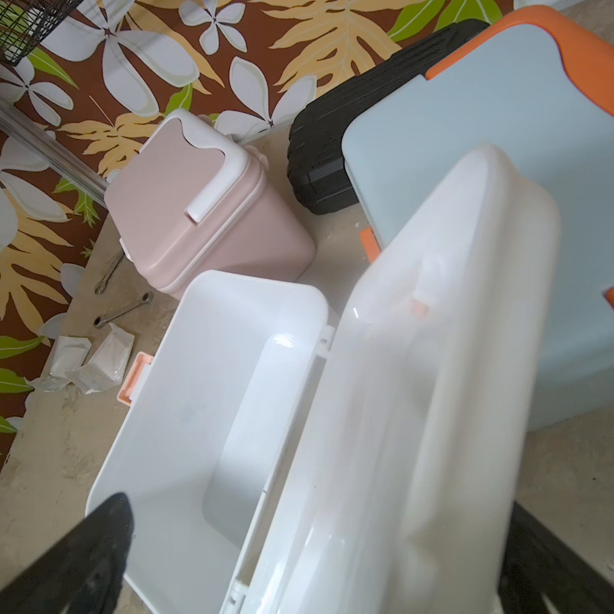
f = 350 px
<question>The lid at <166, 194> closer than 20 cm to the fingertips?</question>
<answer>no</answer>
